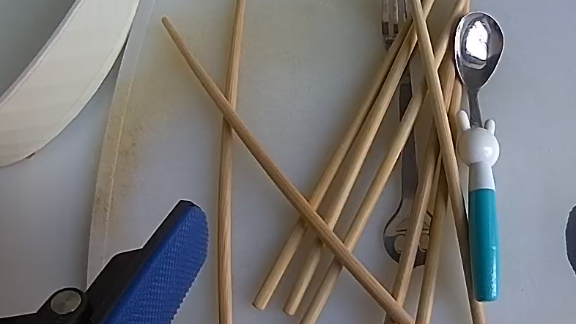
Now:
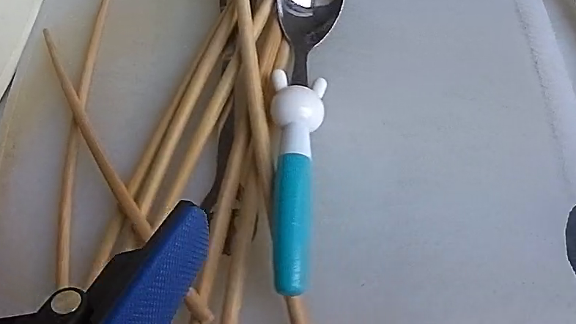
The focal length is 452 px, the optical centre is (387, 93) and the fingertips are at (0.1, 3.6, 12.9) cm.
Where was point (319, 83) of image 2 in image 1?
[490, 123]
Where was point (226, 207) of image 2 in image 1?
[419, 227]
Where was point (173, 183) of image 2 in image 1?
[360, 202]
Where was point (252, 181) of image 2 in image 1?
[441, 207]
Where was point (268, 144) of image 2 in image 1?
[458, 177]
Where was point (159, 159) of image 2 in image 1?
[342, 178]
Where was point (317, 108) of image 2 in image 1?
[495, 148]
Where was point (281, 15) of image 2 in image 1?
[460, 62]
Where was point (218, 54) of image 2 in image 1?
[396, 85]
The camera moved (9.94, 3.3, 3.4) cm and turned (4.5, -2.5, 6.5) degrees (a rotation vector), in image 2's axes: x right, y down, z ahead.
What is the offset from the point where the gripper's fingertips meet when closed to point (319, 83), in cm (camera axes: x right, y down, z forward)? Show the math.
In image 1: (490, 123)
Lens distortion: small
Corrected for the turn = (490, 123) rotated by (-4.5, 2.5, -6.5) degrees = (517, 146)
Disparity in x = 517 − 319 = 198 px
Pixels from centre = 517 − 387 = 130 px
Depth = (focal length × move right − pixels from centre × move ahead) / disparity = (452 × 9.94 − 130 × 3.4) / 198 = (4492.88 − 442) / 198 = 4050.88 / 198 = 20.5 cm
Right of the camera = (x − centre x) × depth / focal length = (319 − 387) × 20.5 / 452 = -3.1 cm
Down from the camera = (y − centre y) × depth / focal length = (83 − 93) × 20.5 / 452 = -0.5 cm
From the fingertips = (right, down, depth) − fingertips = (-3.1, -0.5, 20.5) − (0.1, 3.6, 12.9) = (-3.2, -4.1, 7.6) cm
Is that point where the fingertips would close? no
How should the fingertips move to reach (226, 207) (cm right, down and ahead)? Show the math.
In image 1: (419, 227)
Lens distortion: noticeable, but triangulation still works here
Corrected for the turn = (419, 227) rotated by (-4.5, 2.5, -6.5) degrees = (458, 261)
Disparity in x = 458 − 226 = 232 px
Pixels from centre = 458 − 387 = 71 px
Depth = (focal length × move right − pixels from centre × move ahead) / disparity = (452 × 9.94 − 71 × 3.4) / 232 = (4492.88 − 241.4) / 232 = 4251.48 / 232 = 18.3 cm
Right of the camera ≈ -7.0 cm
Down from the camera ≈ 5.0 cm
From the fingertips = (right, down, depth) − fingertips = (-7.0, 5.0, 18.3) − (0.1, 3.6, 12.9) = (-7.1, 1.4, 5.4) cm
Is that point where the fingertips would close? no
